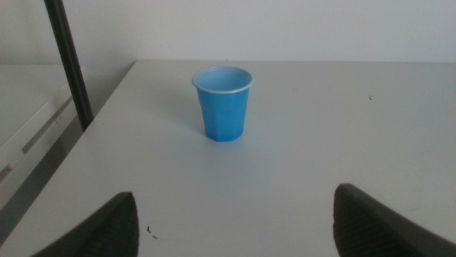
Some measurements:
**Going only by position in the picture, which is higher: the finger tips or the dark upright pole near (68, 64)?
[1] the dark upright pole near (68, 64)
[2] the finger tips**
1

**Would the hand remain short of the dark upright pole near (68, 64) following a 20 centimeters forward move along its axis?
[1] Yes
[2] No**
1

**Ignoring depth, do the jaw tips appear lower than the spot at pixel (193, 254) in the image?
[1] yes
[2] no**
2

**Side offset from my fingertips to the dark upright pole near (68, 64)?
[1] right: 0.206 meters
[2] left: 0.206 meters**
2

